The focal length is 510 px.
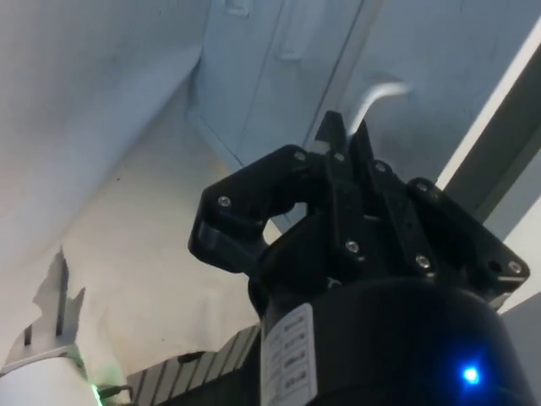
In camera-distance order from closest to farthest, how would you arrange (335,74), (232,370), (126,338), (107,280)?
(335,74), (107,280), (126,338), (232,370)

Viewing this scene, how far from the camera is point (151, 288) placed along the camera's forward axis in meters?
0.749

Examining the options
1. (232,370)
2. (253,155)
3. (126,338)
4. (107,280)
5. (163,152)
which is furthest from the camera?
(232,370)

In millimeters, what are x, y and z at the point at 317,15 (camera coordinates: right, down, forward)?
(33, -143, 376)

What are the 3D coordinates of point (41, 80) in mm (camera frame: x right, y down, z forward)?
(-197, -112, 444)

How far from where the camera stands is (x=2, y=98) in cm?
43.6

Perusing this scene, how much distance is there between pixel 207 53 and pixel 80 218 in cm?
22.8

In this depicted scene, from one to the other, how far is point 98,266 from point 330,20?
428mm

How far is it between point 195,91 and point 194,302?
0.412 metres

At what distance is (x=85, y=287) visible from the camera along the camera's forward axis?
0.647 meters

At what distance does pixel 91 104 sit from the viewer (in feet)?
1.581

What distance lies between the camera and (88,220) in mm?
582

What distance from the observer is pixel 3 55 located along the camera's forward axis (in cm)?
41.3

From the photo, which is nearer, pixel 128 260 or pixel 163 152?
pixel 163 152

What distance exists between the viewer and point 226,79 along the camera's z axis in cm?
48.6

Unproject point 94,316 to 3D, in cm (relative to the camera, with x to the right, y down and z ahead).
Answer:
(-23.6, 13.9, 68.6)

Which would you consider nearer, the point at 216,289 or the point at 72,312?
the point at 72,312

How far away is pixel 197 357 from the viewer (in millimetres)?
1003

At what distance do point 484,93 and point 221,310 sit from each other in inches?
28.44

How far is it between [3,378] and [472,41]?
0.670 metres

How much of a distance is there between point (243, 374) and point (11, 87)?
0.868 meters

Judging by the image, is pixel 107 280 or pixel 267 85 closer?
pixel 267 85

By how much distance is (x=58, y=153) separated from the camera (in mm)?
497
